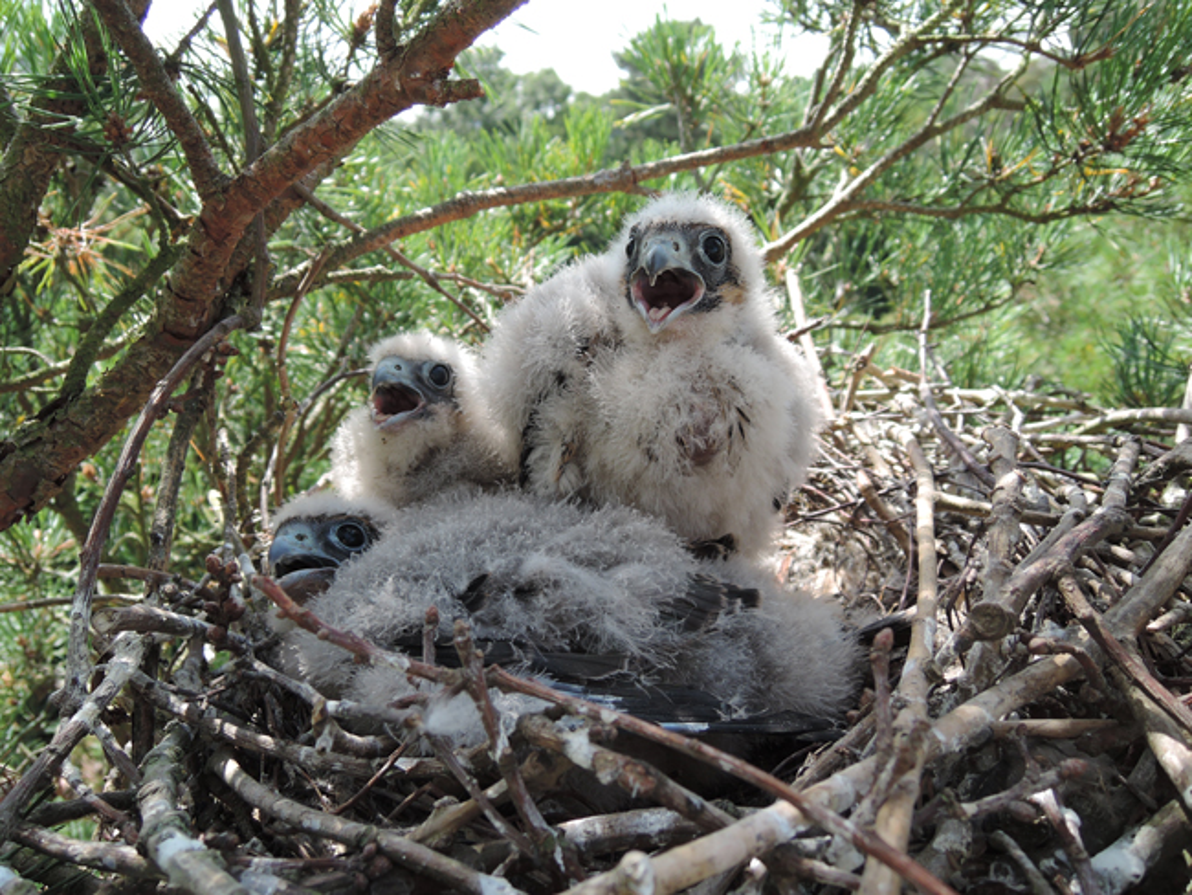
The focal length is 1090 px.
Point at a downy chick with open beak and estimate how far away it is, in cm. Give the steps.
Pixel: (661, 380)
Opposite edges: (573, 266), (774, 530)
Size in pixels = sqrt((774 - 573)**2 + (530 - 266)**2) = 332 px
Real size ~ 15.5 cm
Distance from the camera = focal length * real size / size in pixels = 1090 * 15.5 / 332 = 50.9 cm
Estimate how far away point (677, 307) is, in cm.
49.1
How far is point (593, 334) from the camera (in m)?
0.514
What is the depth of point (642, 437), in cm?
48.6
